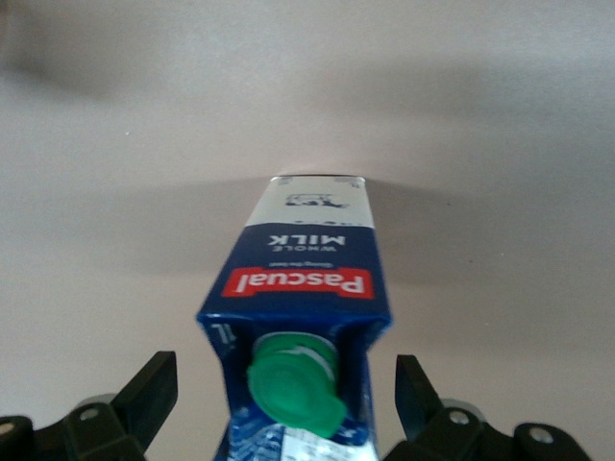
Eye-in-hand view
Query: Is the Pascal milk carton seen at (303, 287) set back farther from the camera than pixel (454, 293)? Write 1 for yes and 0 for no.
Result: 0
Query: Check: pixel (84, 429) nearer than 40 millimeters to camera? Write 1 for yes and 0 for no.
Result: 0
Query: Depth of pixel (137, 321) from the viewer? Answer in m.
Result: Roughly 0.365 meters
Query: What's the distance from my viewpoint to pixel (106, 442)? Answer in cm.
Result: Roughly 8.8 centimeters
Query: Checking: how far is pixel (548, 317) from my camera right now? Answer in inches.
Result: Roughly 13.3 inches
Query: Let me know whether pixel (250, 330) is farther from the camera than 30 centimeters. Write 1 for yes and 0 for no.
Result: 0
